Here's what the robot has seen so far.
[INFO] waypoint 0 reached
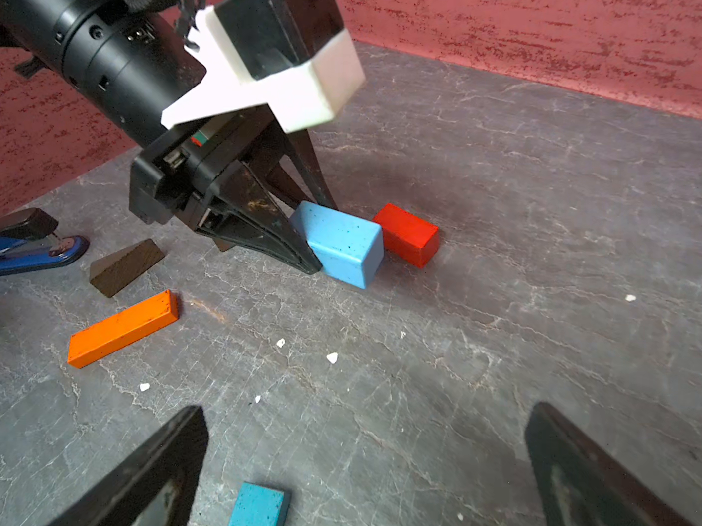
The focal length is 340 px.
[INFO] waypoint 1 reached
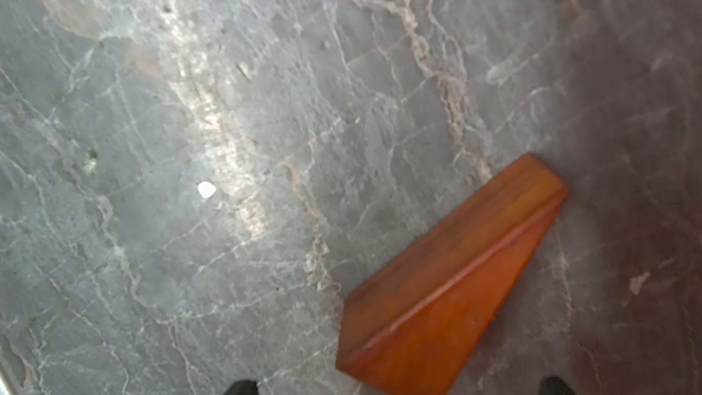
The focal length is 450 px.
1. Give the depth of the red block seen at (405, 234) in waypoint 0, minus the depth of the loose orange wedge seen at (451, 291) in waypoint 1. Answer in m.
0.205 m.
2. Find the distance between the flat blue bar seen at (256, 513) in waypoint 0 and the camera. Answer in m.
0.200 m.
